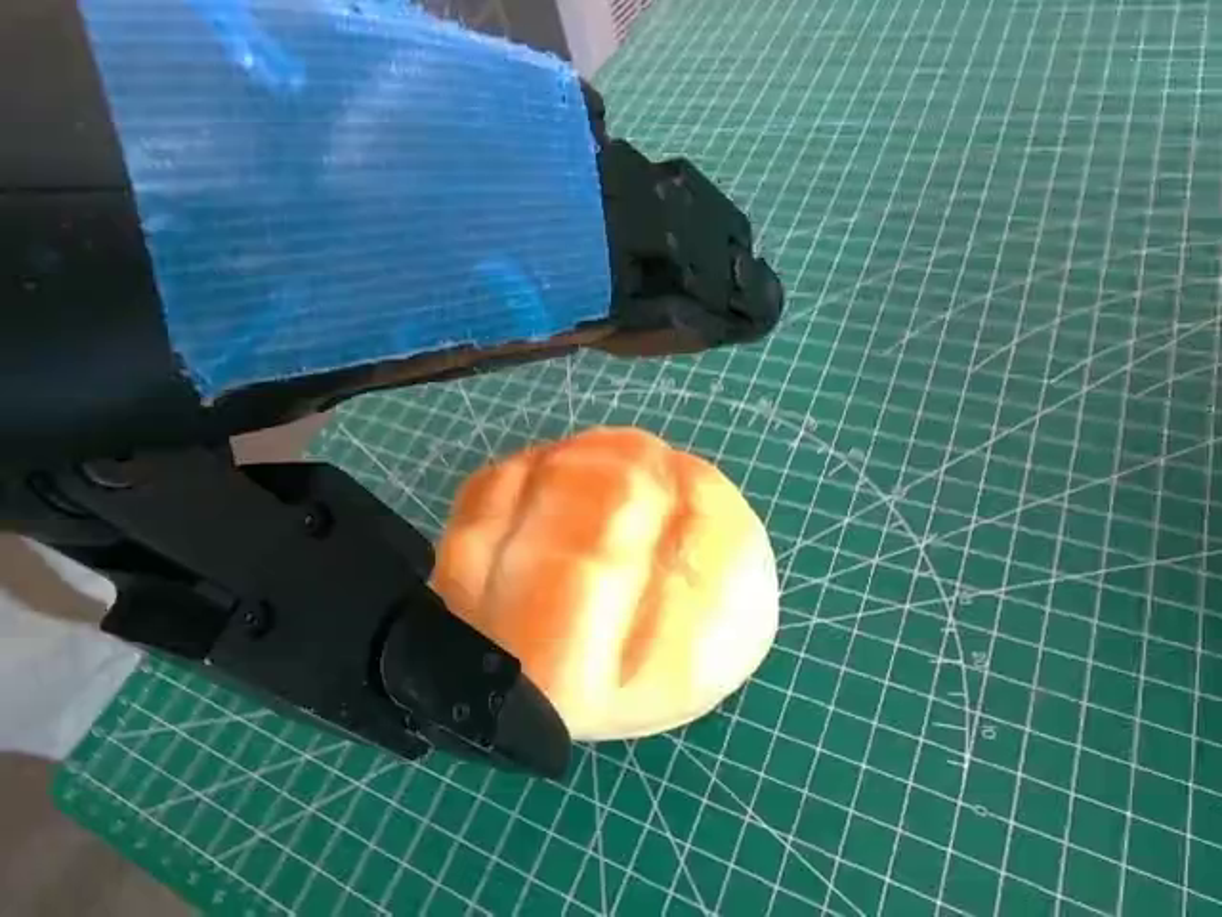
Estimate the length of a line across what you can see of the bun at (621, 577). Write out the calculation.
True span ≈ 7.1 cm
Endpoints: (508, 457), (730, 692)
Span in the image = √((730 − 508)² + (692 − 457)²) = 323 px
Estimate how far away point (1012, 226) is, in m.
0.24
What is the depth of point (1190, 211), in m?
0.23
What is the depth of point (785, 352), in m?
0.23
